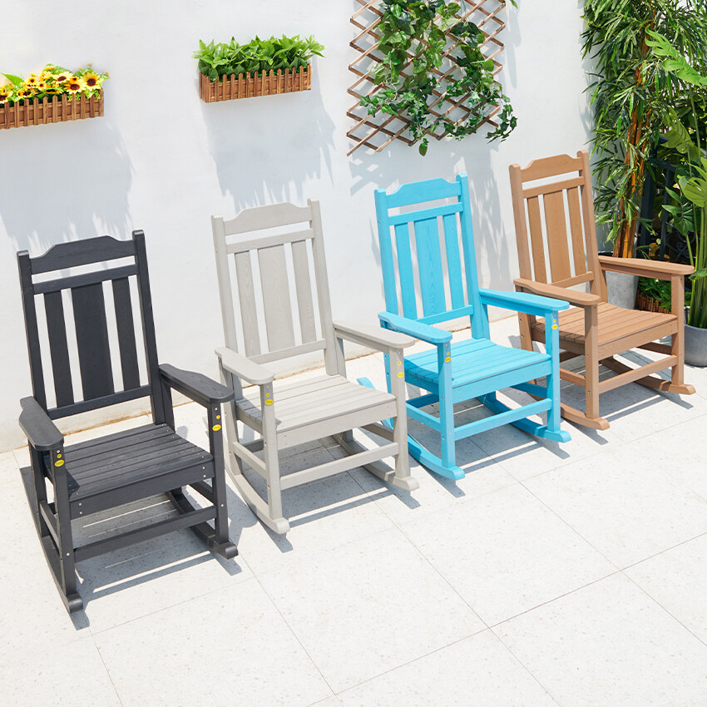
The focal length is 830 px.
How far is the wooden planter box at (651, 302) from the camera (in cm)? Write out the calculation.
Opposite edges: (635, 303), (670, 309)
Physical span ≈ 19.6 cm
Span in pixels = sqrt((670 - 635)^2 + (309 - 303)^2) = 36 px
Depth = focal length * physical span / span in pixels = 830 * 19.6 / 36 = 451.9 cm
